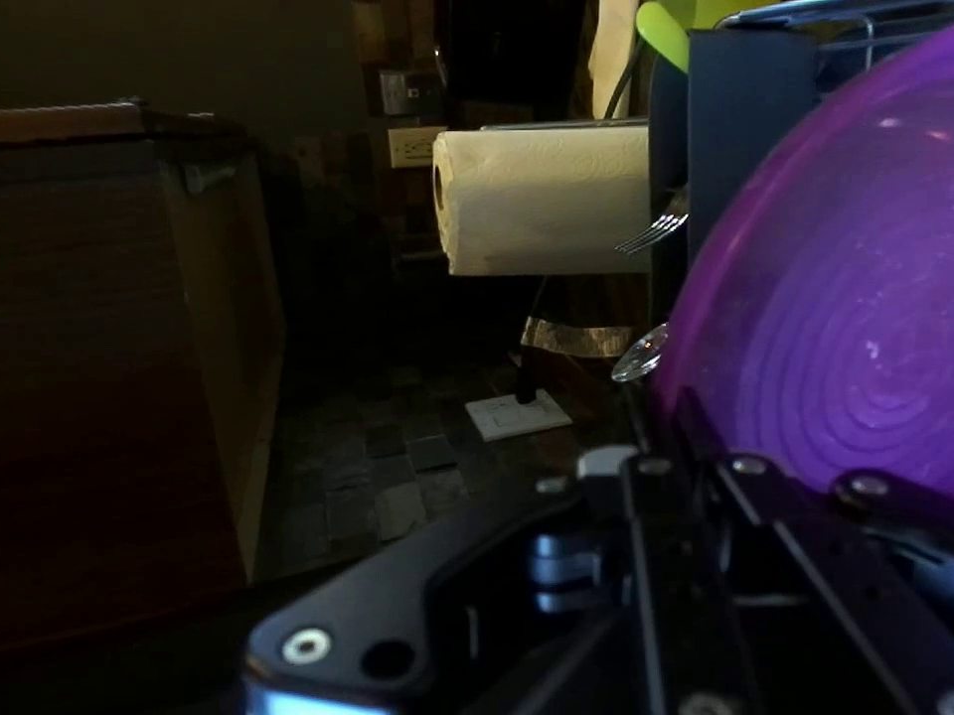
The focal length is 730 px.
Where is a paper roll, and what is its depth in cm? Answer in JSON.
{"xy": [542, 190], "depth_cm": 65.8}
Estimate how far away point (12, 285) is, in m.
0.511
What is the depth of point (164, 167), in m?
0.540
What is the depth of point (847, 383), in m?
0.197
